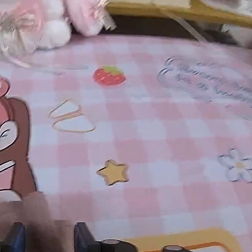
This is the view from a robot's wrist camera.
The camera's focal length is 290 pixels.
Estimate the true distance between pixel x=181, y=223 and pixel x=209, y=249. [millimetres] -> roughly 31 millimetres
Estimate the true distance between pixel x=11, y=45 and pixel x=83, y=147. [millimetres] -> roughly 180 millimetres
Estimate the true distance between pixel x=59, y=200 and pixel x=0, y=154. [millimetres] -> roughly 73 millimetres
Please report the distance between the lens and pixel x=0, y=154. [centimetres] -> roughly 23.7 centimetres
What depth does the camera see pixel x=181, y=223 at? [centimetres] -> roughly 21.6 centimetres
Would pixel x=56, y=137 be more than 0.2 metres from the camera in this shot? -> yes
